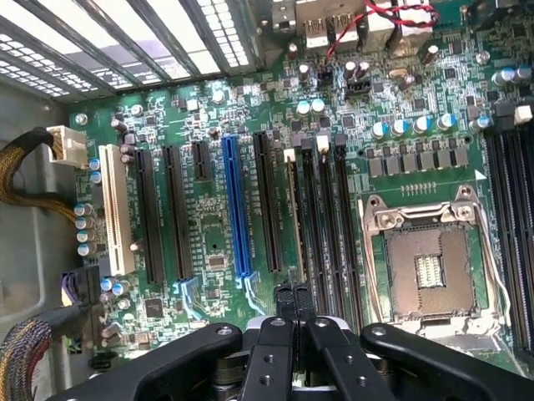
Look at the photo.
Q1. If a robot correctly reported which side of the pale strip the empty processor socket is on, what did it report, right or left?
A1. right

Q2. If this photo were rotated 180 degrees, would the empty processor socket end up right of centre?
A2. no

